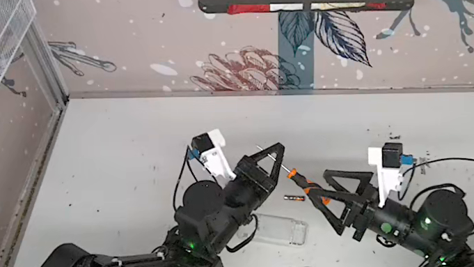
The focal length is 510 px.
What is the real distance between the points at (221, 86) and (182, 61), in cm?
11.7
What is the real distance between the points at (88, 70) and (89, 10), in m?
0.175
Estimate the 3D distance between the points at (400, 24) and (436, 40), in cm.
10.6
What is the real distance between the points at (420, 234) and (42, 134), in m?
0.934
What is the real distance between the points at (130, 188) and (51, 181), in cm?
17.8
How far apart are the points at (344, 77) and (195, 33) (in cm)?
37.8
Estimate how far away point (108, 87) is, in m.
1.269
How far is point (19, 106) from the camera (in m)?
1.129
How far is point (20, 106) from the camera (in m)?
1.130
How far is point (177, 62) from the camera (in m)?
1.220
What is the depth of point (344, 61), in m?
1.230
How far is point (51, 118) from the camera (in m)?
1.261
